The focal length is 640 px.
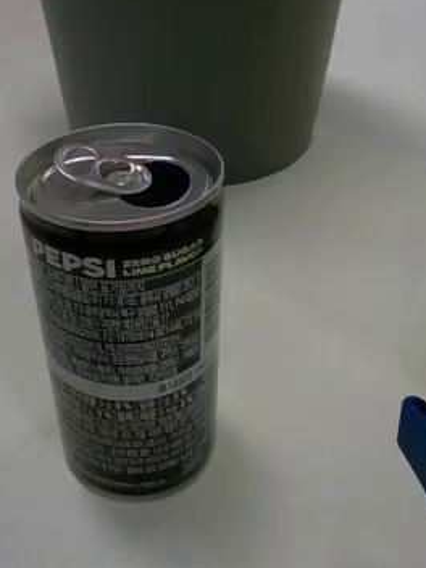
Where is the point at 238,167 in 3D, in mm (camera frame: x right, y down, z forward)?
(14, -66, 354)

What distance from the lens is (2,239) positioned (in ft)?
1.033

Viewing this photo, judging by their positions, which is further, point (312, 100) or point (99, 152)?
point (312, 100)

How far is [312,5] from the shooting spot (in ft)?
1.017

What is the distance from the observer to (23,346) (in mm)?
254

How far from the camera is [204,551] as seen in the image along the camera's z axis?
0.620 feet

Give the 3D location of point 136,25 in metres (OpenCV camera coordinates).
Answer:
(-0.037, -0.125, 0.297)

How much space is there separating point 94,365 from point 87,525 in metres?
0.059

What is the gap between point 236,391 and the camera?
0.785 ft

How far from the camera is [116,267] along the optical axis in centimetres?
14.4

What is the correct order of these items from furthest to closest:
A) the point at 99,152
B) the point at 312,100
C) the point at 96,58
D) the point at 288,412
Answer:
the point at 312,100
the point at 96,58
the point at 288,412
the point at 99,152

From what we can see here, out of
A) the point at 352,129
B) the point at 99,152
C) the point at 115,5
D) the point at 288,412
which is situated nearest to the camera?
the point at 99,152

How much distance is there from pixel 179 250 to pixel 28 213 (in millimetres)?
37

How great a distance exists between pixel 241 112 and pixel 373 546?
0.718ft

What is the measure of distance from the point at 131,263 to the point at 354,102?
35.0 cm

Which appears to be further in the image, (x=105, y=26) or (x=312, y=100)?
(x=312, y=100)

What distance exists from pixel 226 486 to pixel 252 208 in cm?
17.1

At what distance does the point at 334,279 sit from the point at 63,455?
14.5 cm

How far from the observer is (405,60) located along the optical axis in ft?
1.671

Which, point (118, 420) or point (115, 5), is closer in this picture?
point (118, 420)

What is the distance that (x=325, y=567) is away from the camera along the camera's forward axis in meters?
0.188

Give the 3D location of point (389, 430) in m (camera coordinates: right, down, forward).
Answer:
(0.060, 0.050, 0.228)

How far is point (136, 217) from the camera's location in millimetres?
143
